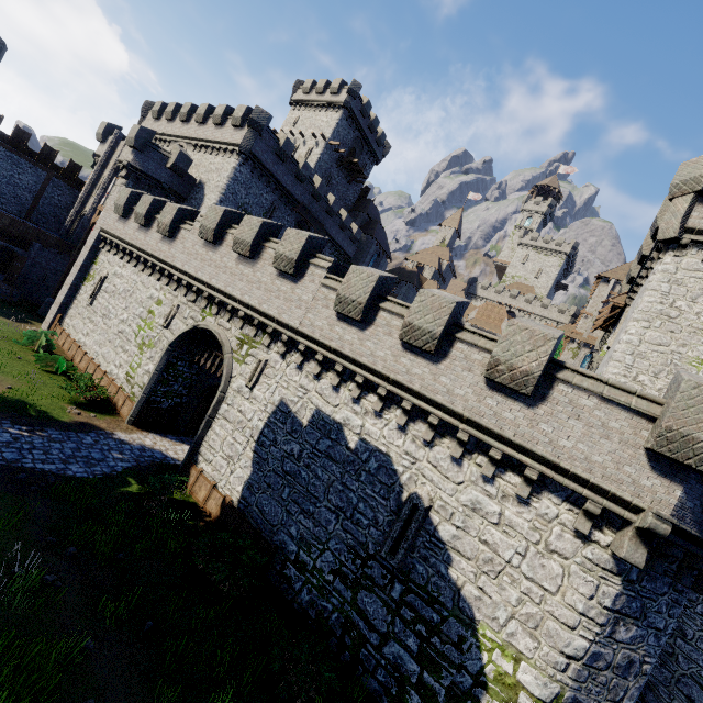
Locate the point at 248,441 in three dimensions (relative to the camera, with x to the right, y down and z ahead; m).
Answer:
(-4.27, 3.72, 14.62)

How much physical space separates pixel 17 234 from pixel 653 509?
3961 cm

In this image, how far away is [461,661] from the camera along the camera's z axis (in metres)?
9.48

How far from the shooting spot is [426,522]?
35.2ft

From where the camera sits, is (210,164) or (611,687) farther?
(210,164)

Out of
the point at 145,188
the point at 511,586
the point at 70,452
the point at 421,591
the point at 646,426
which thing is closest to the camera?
the point at 646,426

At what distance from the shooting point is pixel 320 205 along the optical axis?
39.2 m

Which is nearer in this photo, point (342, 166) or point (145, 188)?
point (145, 188)

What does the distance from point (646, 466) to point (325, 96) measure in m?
52.6

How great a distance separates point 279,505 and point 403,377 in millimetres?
6798

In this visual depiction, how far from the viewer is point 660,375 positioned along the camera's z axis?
49.1ft

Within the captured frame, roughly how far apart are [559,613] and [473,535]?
98.0 inches

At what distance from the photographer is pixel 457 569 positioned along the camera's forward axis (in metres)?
10.1

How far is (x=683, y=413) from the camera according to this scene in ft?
25.8

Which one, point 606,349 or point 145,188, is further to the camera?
point 145,188

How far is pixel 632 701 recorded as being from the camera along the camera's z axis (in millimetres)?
9086

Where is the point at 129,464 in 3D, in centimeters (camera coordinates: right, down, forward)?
(-952, 482, 1504)

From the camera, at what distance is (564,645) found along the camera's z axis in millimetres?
8641

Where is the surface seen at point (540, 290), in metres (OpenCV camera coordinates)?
(39.69, -12.77, 73.62)

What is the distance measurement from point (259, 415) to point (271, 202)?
26.8 meters

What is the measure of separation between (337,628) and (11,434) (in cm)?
1370

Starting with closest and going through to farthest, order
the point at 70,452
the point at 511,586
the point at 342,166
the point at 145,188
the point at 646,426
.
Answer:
the point at 646,426 → the point at 511,586 → the point at 70,452 → the point at 145,188 → the point at 342,166

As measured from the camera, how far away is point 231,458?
14773 millimetres
